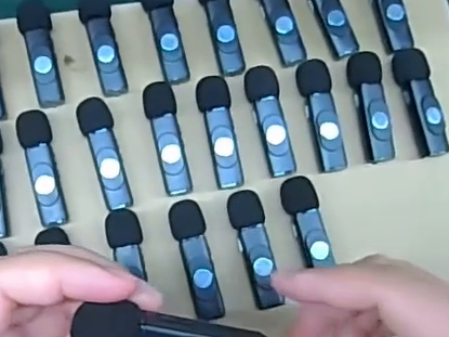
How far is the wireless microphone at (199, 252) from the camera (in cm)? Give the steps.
Opposite edges: (181, 200), (215, 320)
Actual size parallel to the image plane: about 6.8 cm
Size in pixels = sqrt((215 - 181)^2 + (320 - 200)^2) = 125 px
Focal length: about 620 px
Depth = focal length * actual size / size in pixels = 620 * 6.8 / 125 = 33.7 cm
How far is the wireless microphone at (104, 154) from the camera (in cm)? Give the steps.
Opposite edges: (88, 98), (125, 209)
Actual size parallel to the image plane: about 6.7 cm
Size in pixels = sqrt((125 - 88)^2 + (209 - 98)^2) = 117 px
Depth = focal length * actual size / size in pixels = 620 * 6.7 / 117 = 35.5 cm
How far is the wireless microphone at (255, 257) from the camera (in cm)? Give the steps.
Opposite edges: (238, 190), (272, 309)
Actual size parallel to the image plane: about 6.6 cm
Size in pixels = sqrt((272 - 238)^2 + (309 - 190)^2) = 124 px
Depth = focal length * actual size / size in pixels = 620 * 6.6 / 124 = 33.0 cm
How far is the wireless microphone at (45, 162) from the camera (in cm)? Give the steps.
Opposite edges: (29, 110), (58, 227)
Actual size parallel to the image plane: about 6.7 cm
Size in pixels = sqrt((58 - 29)^2 + (227 - 110)^2) = 121 px
Depth = focal length * actual size / size in pixels = 620 * 6.7 / 121 = 34.3 cm
